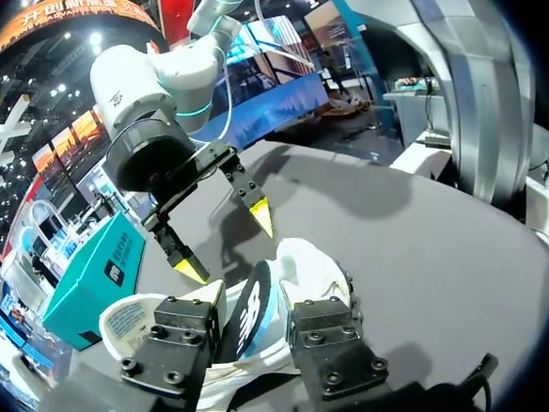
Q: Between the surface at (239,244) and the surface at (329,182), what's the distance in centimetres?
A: 21.4 cm
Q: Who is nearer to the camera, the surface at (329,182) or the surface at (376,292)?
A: the surface at (376,292)
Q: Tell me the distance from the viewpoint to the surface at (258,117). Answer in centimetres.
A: 234.2 cm
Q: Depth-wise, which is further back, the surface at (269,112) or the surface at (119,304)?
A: the surface at (269,112)
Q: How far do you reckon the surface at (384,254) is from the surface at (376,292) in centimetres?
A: 5.2 cm
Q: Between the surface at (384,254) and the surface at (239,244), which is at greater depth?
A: the surface at (239,244)
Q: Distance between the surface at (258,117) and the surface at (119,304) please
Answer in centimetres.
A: 255.0 cm
